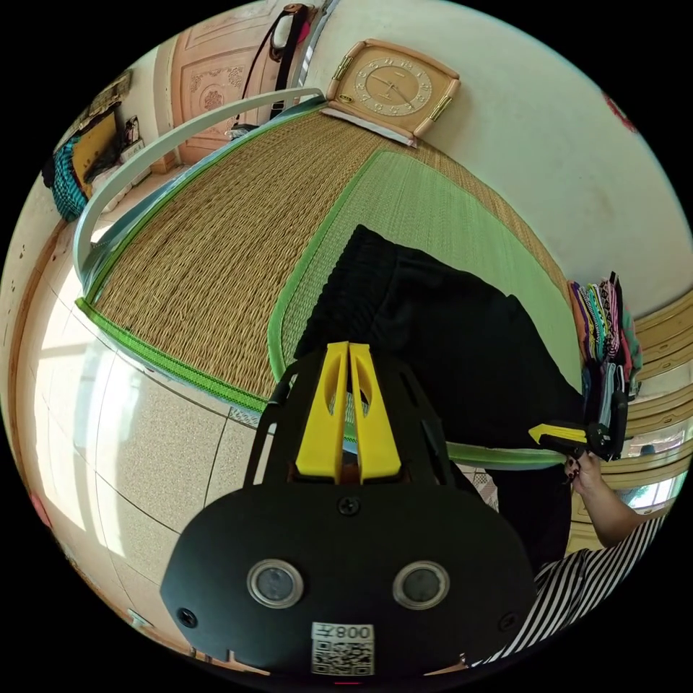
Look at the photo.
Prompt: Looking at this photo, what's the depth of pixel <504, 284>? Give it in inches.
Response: Approximately 19.2 inches.

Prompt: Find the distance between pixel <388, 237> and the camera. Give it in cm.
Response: Approximately 36.3 centimeters.

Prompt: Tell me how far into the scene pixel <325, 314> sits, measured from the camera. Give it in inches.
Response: Pixel <325, 314> sits about 10.7 inches away.

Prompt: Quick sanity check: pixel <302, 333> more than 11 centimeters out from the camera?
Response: Yes

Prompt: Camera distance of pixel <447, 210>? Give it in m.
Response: That's 0.474 meters.

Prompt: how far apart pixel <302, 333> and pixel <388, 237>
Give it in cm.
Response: 26.9 centimeters

